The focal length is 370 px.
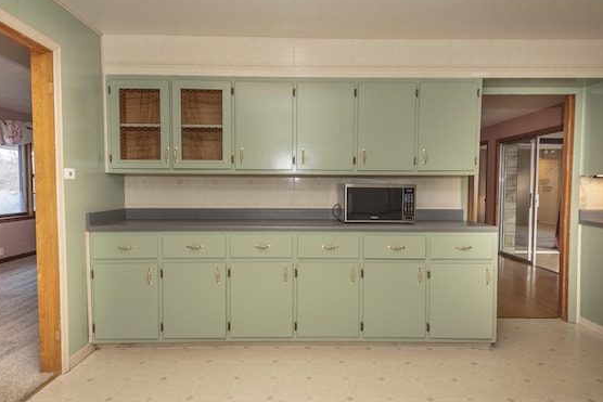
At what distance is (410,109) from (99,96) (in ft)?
7.84

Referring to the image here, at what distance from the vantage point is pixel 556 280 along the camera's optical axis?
15.7ft

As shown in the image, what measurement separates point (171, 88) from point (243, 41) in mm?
666

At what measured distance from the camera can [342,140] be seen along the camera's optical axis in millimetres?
2920

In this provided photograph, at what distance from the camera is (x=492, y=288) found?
9.04 feet

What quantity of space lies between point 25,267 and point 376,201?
5283 millimetres

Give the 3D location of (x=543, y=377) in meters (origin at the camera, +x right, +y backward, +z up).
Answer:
(1.54, -2.37, -1.12)

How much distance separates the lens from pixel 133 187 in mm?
3247

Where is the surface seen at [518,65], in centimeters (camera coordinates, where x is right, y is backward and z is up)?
(172, -301, 107)

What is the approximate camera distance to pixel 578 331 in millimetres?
3155

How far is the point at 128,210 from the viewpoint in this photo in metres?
3.22

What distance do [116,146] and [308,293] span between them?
1861 mm

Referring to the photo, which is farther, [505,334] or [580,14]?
[505,334]

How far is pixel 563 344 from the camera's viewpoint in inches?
114

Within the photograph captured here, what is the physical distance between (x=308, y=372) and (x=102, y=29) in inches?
114

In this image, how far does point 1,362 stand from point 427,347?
3.01 metres

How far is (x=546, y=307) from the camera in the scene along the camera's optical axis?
3.75m

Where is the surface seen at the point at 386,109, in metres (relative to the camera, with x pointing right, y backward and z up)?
(0.66, -2.92, 0.70)

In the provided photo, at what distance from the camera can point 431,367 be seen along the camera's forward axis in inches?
98.2
